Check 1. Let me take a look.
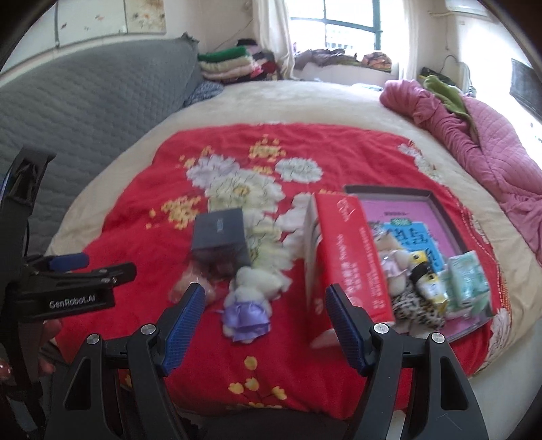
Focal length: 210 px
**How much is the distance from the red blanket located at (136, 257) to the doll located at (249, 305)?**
Approximately 226 mm.

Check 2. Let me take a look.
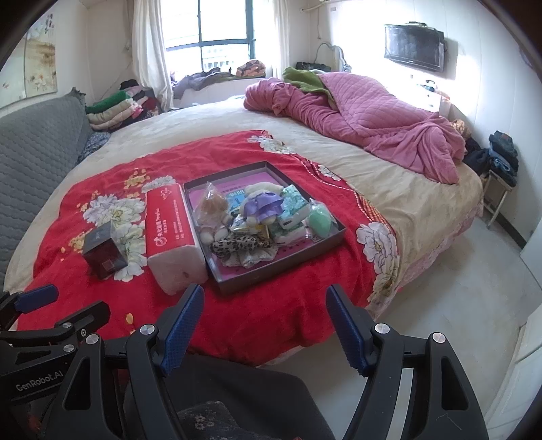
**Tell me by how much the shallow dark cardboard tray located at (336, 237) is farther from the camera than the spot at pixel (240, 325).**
Around 66 mm, I think.

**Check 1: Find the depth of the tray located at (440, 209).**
Around 321 mm.

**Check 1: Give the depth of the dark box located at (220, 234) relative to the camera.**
Somewhere near 269 mm.

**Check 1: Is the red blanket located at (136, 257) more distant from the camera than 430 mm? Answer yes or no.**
No.

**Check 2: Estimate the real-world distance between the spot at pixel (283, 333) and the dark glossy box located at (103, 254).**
approx 342 mm

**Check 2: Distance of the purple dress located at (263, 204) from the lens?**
I'd estimate 284 mm.

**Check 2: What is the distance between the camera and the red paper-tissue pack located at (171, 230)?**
Looks like 270 mm.

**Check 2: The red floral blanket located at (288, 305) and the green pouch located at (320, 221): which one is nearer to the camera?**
The red floral blanket, by the look of it.

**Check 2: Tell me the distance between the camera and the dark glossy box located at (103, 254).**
I'd estimate 298 mm.

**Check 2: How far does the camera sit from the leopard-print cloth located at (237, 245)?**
Looks like 291 mm.

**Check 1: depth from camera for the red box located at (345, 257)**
Estimated at 202 mm.

